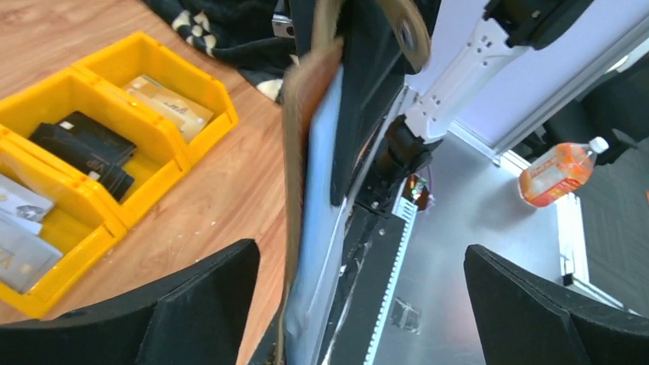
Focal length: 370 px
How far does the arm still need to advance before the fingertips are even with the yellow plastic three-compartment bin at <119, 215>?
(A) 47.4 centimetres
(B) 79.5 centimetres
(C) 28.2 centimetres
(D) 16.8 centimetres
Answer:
(D) 16.8 centimetres
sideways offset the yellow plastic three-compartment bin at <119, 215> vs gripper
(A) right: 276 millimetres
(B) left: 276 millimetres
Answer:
(B) left: 276 millimetres
